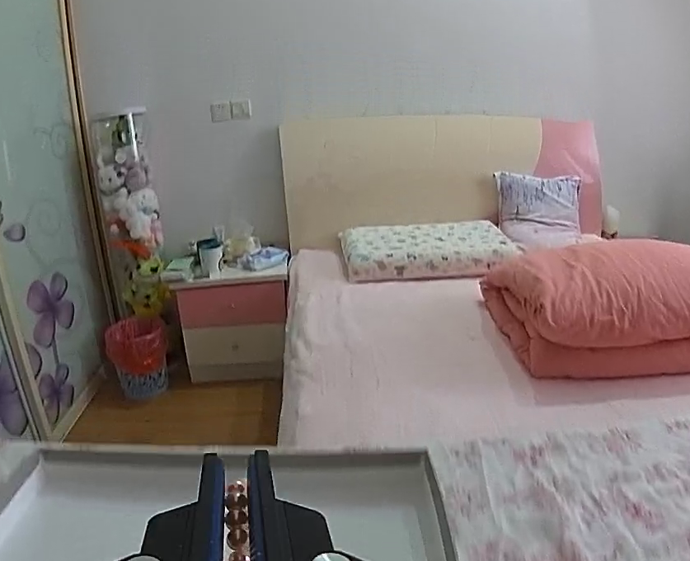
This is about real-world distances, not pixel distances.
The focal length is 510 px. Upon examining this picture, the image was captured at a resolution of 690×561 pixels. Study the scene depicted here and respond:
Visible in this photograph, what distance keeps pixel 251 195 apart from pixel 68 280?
0.87m

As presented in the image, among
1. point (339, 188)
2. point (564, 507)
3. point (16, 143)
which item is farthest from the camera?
point (339, 188)

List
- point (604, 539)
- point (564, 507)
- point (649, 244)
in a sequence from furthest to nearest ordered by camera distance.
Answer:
point (649, 244) → point (564, 507) → point (604, 539)

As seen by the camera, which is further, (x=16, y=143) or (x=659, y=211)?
(x=659, y=211)

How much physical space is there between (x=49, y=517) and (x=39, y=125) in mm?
1824

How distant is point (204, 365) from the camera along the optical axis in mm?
2025

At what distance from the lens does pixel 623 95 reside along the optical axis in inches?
85.75

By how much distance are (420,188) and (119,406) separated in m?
1.56

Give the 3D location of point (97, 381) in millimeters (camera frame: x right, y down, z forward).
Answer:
(-1074, 434, 2005)

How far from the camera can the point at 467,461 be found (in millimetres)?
401

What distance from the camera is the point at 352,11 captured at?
2.02 metres

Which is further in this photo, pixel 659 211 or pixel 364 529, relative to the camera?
pixel 659 211

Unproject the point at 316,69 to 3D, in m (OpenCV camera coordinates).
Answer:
(-0.086, -0.914, 2.079)

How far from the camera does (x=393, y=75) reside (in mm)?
2106

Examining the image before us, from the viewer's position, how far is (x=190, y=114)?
6.843 feet

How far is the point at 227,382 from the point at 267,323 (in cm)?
32.1

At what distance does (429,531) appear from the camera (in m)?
0.31

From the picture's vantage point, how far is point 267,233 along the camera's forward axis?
88.85 inches

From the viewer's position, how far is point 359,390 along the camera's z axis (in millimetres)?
1122

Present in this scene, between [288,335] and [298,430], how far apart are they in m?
0.55

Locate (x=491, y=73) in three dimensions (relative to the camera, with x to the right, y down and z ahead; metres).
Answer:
(0.701, -0.937, 2.127)

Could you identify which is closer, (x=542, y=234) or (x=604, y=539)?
(x=604, y=539)

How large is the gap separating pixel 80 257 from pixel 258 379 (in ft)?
3.06
